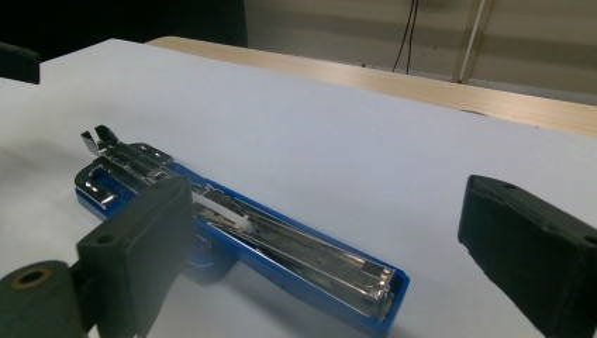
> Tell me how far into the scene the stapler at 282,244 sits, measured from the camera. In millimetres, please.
128 millimetres
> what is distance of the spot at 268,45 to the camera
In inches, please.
62.6 inches
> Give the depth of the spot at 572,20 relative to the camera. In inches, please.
39.1 inches
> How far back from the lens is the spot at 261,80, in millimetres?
336 millimetres
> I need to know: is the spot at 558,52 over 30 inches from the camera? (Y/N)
Y
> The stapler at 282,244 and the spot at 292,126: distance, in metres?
0.150 metres
